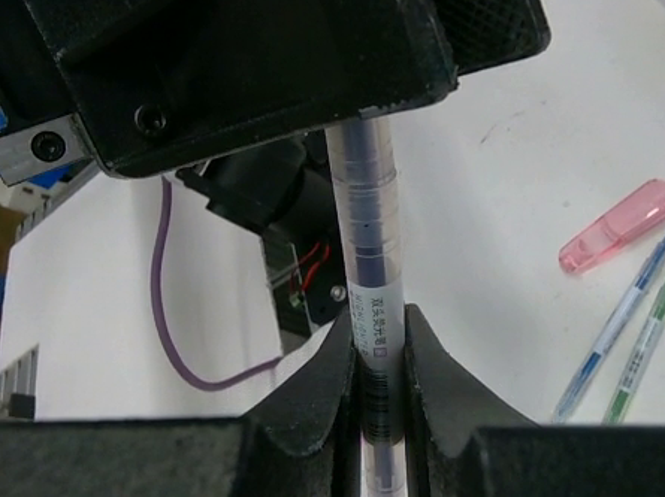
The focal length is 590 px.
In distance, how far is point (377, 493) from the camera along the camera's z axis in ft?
0.41

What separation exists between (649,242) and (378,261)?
1.077 ft

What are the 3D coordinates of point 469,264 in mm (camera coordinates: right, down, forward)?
(105, 13, 442)

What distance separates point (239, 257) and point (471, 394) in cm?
53.4

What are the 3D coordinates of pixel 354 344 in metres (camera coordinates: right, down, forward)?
(0.004, 0.018, 0.111)

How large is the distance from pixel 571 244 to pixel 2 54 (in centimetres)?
35.7

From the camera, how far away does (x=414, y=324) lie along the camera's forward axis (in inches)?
4.79

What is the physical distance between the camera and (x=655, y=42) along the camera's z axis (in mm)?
405

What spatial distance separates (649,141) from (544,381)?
0.593 ft

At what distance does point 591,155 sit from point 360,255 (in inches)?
14.39

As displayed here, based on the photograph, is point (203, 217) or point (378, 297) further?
point (203, 217)

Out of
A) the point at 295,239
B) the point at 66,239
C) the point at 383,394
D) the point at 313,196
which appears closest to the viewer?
the point at 383,394

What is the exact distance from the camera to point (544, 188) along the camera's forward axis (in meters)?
0.42

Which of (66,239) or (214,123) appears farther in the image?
(66,239)

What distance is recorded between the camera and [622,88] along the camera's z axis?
16.13 inches

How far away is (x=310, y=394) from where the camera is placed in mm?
89

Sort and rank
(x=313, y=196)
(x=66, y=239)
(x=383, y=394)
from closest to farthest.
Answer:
(x=383, y=394), (x=313, y=196), (x=66, y=239)

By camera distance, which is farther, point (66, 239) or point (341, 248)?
point (66, 239)

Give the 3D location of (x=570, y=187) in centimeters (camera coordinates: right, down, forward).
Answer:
(17.3, -4.4, 41.1)

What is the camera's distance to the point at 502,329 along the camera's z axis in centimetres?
40.8

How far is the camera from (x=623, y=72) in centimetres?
41.4

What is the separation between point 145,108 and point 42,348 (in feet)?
2.56

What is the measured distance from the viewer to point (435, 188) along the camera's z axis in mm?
488
